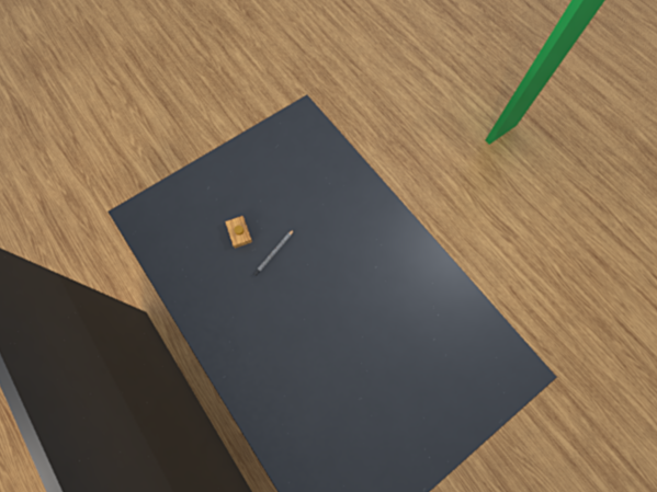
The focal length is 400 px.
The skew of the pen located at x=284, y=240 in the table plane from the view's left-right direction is 53°.
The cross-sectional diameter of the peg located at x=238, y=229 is 2.2 centimetres.
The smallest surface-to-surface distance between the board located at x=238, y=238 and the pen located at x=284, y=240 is 5.8 centimetres.
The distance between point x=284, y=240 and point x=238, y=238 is 11.3 centimetres.
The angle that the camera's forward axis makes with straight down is 20°.
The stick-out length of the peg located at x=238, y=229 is 1.1 centimetres.
